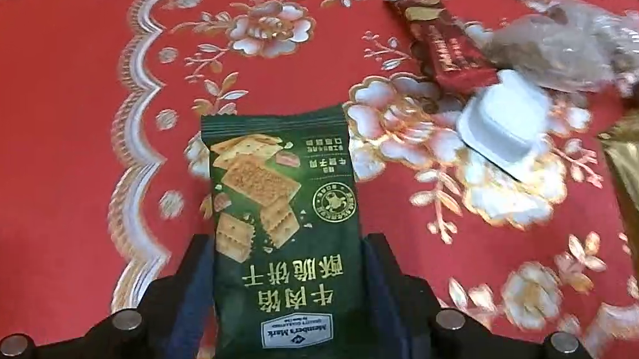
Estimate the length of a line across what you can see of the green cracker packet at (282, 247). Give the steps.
Real size ≈ 4.5 cm
Endpoints: (216, 253), (360, 242)
Size in pixels = √((360 − 216)² + (253 − 242)²) = 144 px
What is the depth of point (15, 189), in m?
0.174
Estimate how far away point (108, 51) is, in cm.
22.0
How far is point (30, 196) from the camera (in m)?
0.172
